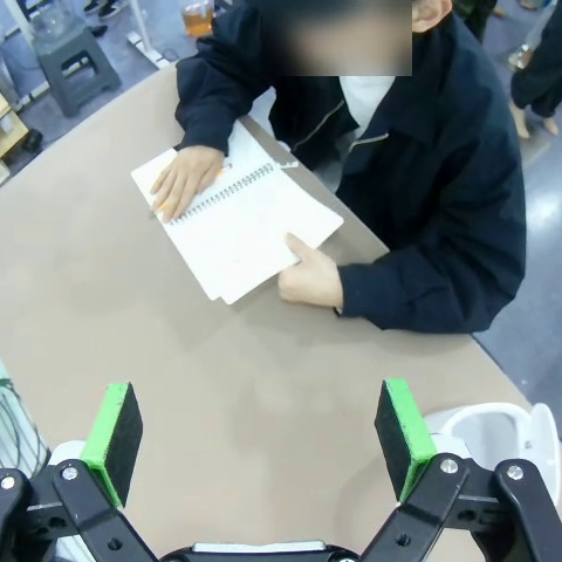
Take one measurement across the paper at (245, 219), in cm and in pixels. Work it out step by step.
True size: about 22.7 cm
Endpoints: (194, 275), (287, 175)
Apparent size = sqrt((287 - 194)^2 + (275 - 175)^2) = 137 px
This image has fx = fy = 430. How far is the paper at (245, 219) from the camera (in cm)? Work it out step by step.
Depth = focal length * true size / apparent size = 430 * 22.7 / 137 = 71.2 cm
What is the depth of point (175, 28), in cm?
202.1
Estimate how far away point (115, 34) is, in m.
2.05
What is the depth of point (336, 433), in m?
0.55
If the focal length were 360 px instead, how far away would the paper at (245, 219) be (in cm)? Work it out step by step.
Depth = focal length * true size / apparent size = 360 * 22.7 / 137 = 59.6 cm
